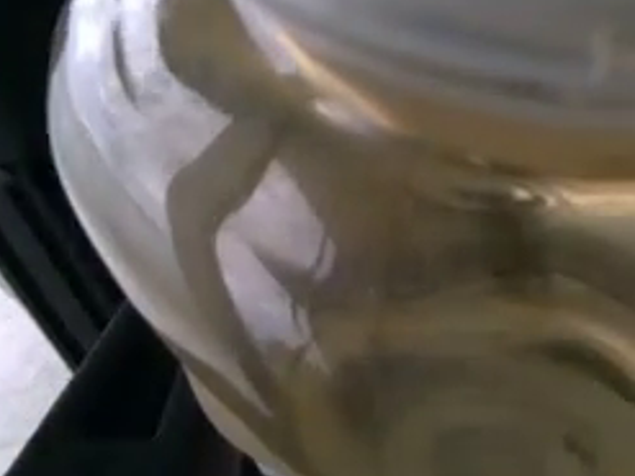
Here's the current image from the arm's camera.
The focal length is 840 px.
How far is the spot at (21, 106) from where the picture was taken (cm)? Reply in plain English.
The camera's distance to the spot at (21, 106) comes out to 28.8cm.
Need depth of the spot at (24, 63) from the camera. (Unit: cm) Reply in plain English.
From the lens, the spot at (24, 63) is about 27.9cm away.
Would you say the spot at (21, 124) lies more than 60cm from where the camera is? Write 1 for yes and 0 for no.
0
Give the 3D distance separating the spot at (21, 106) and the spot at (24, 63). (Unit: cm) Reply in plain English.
The estimated distance from the spot at (24, 63) to the spot at (21, 106) is 1.6cm.
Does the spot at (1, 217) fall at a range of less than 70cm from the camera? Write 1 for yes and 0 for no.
1
